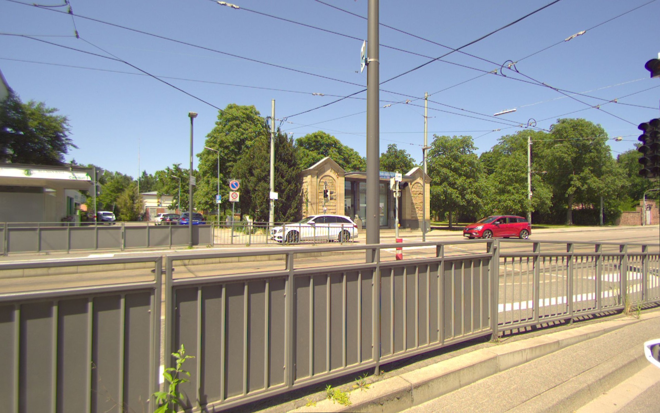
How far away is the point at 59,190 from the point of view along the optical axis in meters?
23.7

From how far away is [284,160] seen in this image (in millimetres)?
24309

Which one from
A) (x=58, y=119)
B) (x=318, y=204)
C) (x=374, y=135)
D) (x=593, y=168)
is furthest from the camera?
(x=593, y=168)

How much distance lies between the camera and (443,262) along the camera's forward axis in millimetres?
10155

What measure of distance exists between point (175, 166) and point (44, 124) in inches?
1299

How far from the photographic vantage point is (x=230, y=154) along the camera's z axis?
3676 cm

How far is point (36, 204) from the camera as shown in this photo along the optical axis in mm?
18503

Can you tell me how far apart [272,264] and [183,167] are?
56655 mm

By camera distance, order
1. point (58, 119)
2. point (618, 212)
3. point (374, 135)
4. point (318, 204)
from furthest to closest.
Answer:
point (618, 212)
point (58, 119)
point (318, 204)
point (374, 135)

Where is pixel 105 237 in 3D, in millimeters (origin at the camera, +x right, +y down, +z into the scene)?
(-7368, 894, 10963)

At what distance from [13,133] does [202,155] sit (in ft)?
51.6

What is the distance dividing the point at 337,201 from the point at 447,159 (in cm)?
1587

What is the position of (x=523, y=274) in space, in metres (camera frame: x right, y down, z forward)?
(4.78, 1.57, 8.49)

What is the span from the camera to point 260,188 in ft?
75.1

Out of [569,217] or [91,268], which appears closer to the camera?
[91,268]

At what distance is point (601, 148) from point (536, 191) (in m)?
13.9

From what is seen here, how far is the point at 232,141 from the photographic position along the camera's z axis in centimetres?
3719

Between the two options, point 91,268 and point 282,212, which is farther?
point 282,212

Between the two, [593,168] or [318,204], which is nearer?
[318,204]

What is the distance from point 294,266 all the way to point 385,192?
2012 cm

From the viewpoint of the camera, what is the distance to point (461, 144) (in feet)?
113

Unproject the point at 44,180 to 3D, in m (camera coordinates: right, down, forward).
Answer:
(-16.15, -1.53, 18.97)

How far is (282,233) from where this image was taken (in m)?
16.8
